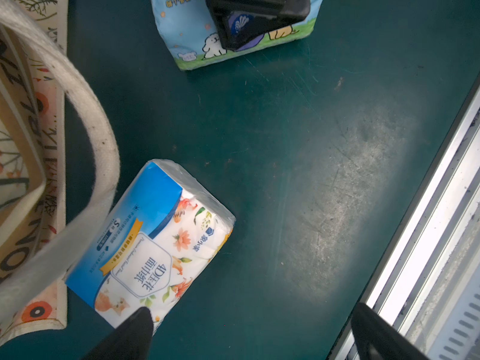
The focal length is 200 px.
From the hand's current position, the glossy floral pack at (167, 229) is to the left.
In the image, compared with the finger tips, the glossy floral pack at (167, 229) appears higher.
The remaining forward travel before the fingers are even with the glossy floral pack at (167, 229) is 63 mm.
